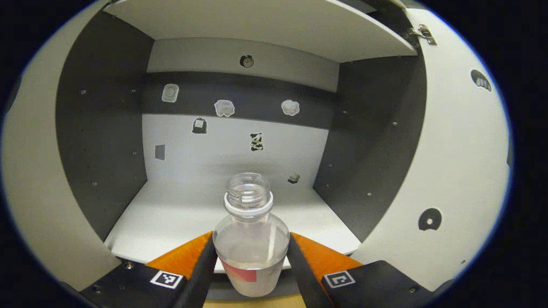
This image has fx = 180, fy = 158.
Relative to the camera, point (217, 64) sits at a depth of 32.9 centimeters.
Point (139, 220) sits 22.4 centimeters from the camera.
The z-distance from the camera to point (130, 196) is 26.6 centimeters.
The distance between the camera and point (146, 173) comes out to 36.2 centimeters.
